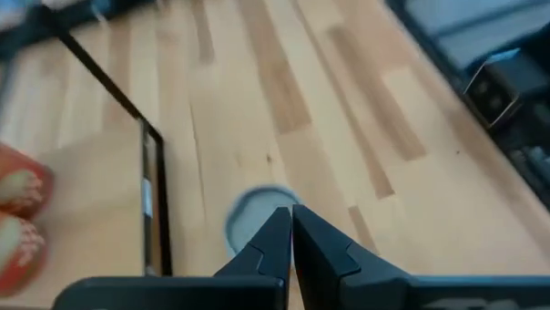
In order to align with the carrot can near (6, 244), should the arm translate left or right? left
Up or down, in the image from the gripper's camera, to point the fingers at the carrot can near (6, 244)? down
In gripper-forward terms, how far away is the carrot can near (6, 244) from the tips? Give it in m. 0.097 metres
